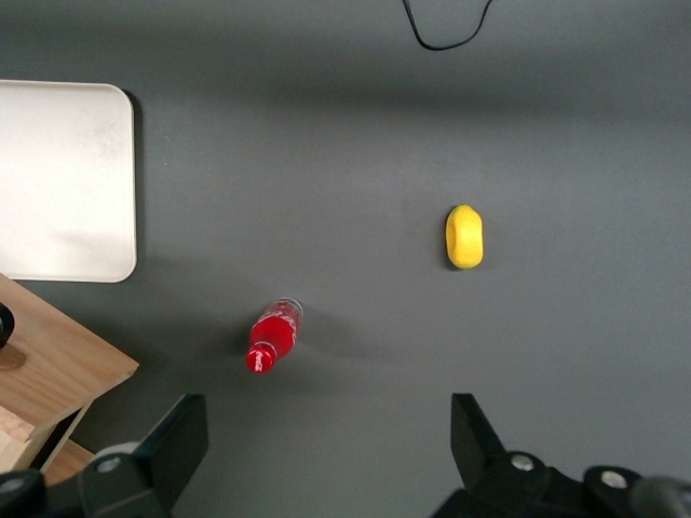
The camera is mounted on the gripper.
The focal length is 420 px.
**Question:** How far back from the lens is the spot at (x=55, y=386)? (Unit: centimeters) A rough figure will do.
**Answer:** 34 cm

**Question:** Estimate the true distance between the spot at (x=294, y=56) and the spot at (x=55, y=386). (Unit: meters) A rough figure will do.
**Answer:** 0.47 m

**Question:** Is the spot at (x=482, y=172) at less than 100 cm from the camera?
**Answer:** yes

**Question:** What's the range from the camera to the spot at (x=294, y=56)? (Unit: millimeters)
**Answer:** 560 mm

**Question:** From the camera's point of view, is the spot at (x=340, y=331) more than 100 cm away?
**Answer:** no

